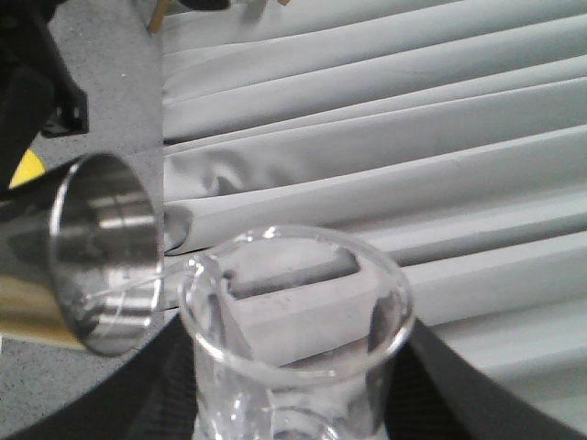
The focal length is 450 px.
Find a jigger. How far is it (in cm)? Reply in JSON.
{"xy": [80, 231], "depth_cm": 10.3}
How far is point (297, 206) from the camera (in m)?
0.68
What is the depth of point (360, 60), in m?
0.79
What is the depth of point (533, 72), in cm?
68.4
